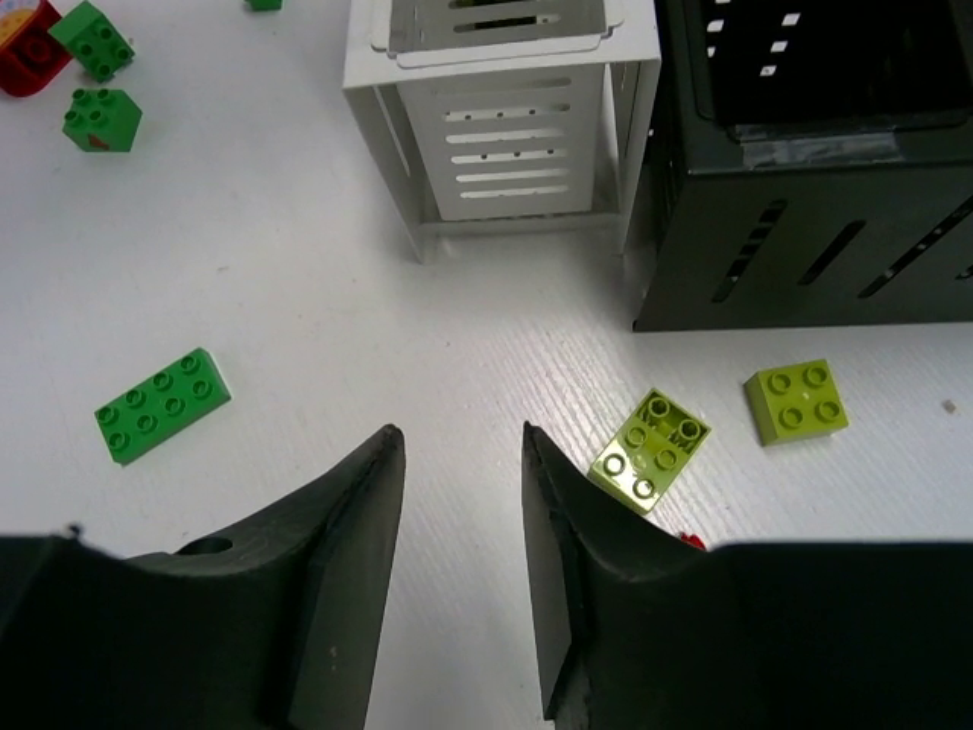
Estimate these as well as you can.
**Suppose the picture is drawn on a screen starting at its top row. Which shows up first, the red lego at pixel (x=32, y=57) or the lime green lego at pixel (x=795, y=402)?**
the red lego

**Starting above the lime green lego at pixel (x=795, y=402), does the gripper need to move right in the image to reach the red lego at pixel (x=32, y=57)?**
no

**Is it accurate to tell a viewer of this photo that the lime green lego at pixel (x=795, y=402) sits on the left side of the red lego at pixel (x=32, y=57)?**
no

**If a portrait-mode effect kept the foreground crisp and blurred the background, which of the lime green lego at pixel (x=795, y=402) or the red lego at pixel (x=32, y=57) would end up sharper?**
the lime green lego

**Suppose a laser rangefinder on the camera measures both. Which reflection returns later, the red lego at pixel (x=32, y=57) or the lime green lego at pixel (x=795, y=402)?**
the red lego

